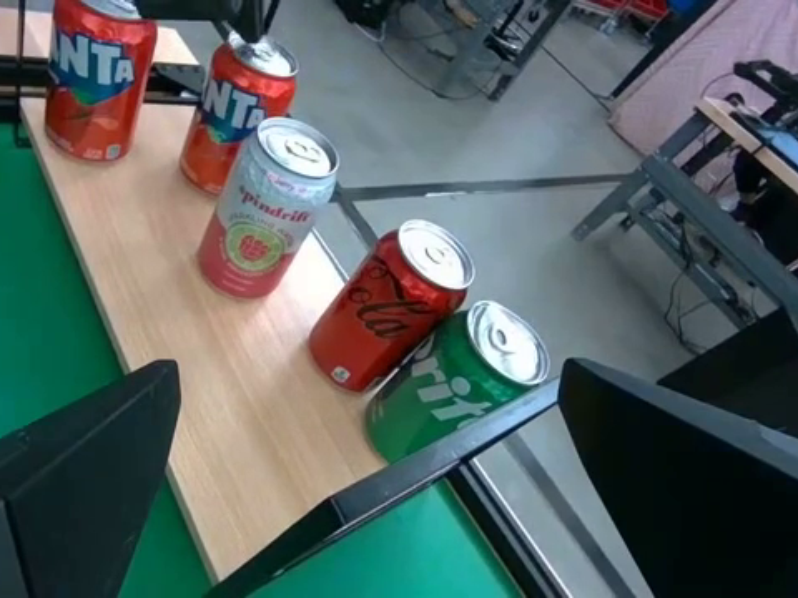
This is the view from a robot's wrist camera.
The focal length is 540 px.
Question: In the direction the gripper is pointing, how far off is the red cola can seen at <403, 293>, in centimetres? Answer in JSON.
Answer: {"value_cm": 20.2}

Question: How far forward, along the gripper's axis, is the green can seen at <476, 366> from the tips of the jaws, in centimetres? Answer in JSON.
Answer: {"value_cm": 16.3}

Question: With a tolerance of 3 centimetres, is the gripper pointed at the red cola can seen at <403, 293>? Answer in JSON.
Answer: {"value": false}

Question: L/R offset to the green can seen at <476, 366> from the tips, in centimetres? Answer in JSON. Use signs: + is left.
Answer: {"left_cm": -6.8}

